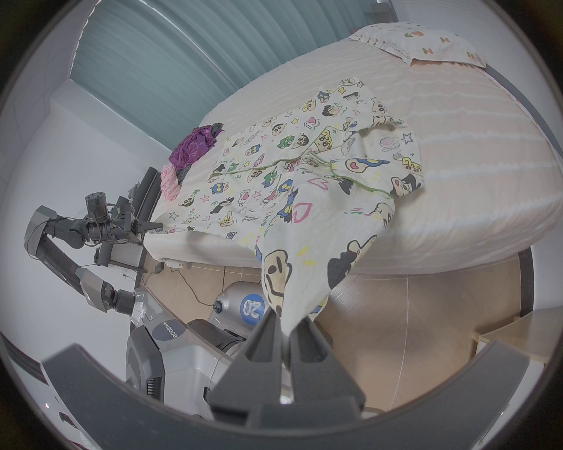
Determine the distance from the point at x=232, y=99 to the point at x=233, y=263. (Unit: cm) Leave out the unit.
135
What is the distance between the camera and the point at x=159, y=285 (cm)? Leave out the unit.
137
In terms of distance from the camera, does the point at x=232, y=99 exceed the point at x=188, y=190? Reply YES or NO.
YES
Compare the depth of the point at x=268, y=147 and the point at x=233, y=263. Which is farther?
point at x=233, y=263
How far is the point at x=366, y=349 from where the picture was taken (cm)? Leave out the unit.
41
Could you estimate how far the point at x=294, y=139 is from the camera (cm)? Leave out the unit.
35
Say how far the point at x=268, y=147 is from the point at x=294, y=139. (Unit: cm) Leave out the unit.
8
